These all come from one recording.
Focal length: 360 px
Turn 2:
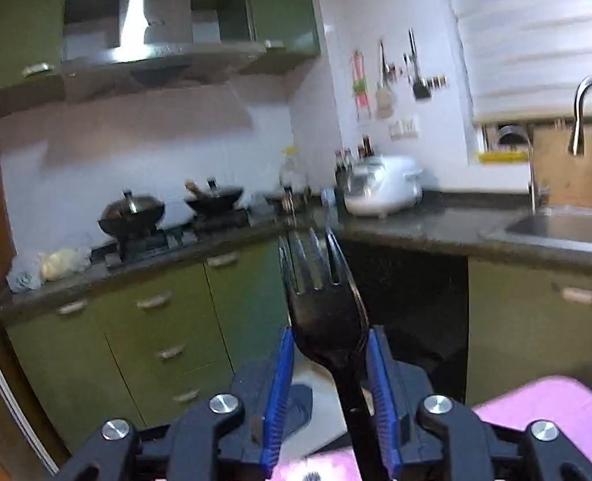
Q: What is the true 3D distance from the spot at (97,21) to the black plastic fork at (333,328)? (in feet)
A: around 7.0 ft
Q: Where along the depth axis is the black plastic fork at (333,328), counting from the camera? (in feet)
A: around 0.4 ft
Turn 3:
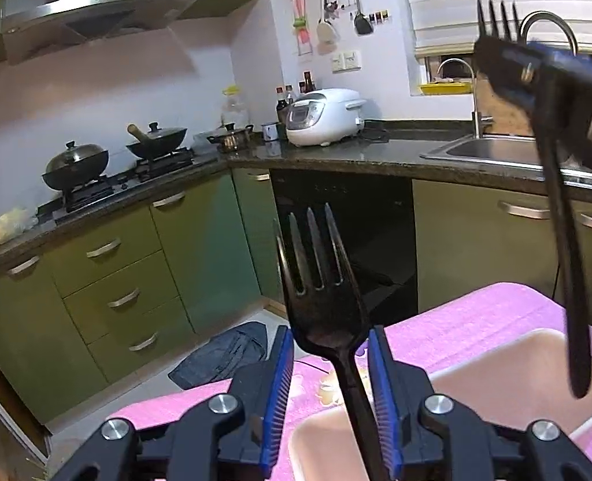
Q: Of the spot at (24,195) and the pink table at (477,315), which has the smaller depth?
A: the pink table at (477,315)
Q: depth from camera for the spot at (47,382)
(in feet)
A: around 3.6 ft
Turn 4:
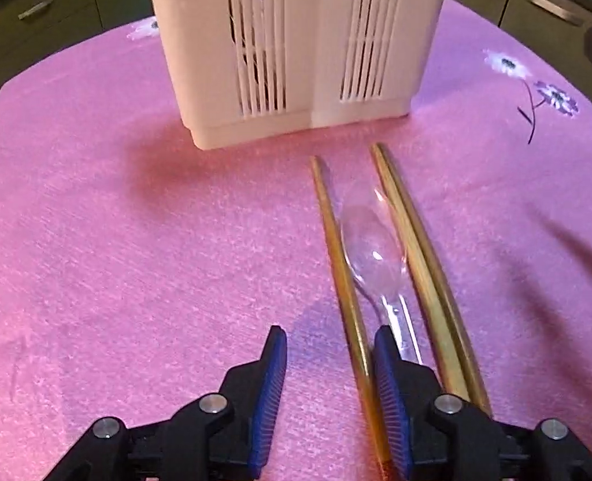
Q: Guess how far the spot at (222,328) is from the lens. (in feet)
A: around 0.4 ft
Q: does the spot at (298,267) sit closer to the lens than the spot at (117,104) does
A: yes
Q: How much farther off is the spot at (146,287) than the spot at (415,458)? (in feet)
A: around 0.3 ft
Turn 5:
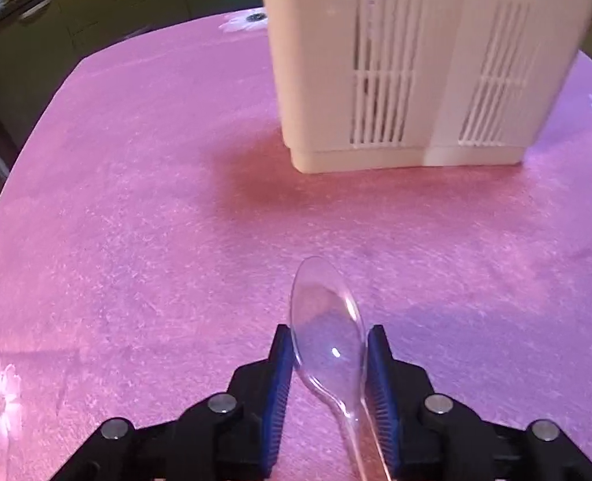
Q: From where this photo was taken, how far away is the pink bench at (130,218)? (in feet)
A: around 0.6 ft
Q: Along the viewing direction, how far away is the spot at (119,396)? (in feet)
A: around 0.4 ft
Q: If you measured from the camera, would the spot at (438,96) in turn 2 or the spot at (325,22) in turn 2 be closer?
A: the spot at (438,96) in turn 2
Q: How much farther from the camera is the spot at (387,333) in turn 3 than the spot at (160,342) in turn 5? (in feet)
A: 0.9 ft
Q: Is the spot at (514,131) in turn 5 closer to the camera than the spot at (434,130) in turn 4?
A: yes
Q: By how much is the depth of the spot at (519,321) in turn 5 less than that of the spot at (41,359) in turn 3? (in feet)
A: 3.1 ft
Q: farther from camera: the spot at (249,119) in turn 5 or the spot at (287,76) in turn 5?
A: the spot at (249,119) in turn 5
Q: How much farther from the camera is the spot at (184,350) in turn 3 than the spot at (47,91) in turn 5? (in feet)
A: 1.7 ft
